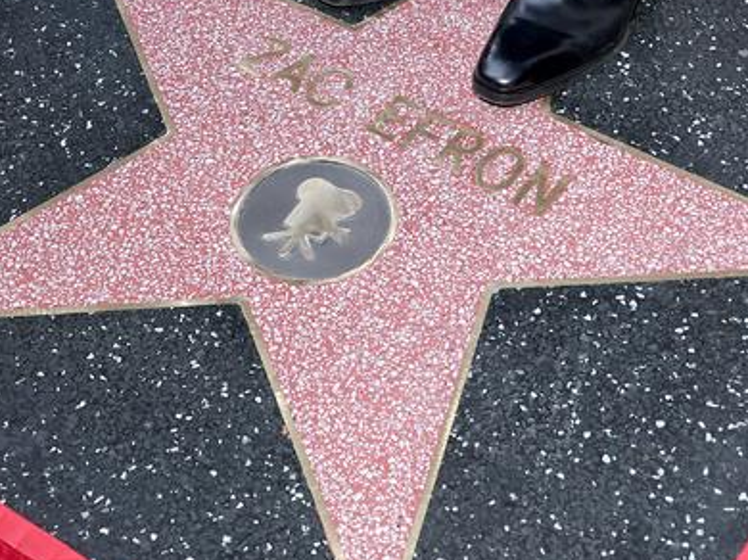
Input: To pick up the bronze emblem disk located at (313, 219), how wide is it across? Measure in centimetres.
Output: 13 centimetres
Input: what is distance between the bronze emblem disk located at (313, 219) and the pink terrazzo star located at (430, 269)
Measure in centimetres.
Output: 11 centimetres
